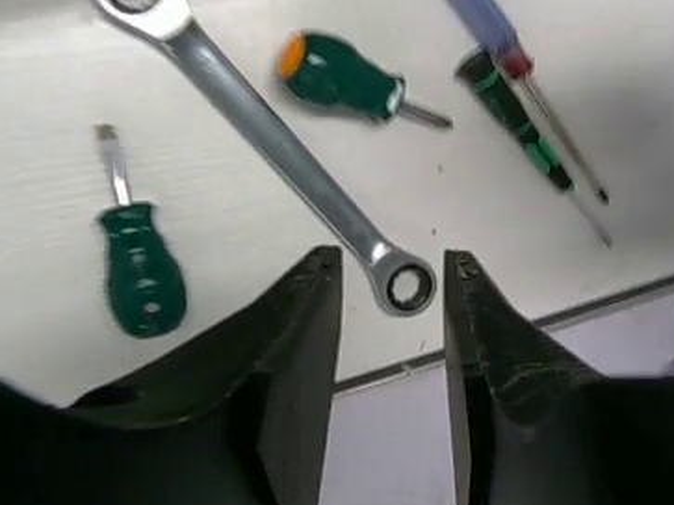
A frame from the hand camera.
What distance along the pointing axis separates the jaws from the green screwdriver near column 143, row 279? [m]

Approx. 0.087 meters

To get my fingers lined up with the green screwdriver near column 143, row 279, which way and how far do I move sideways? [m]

Left by 0.115 meters

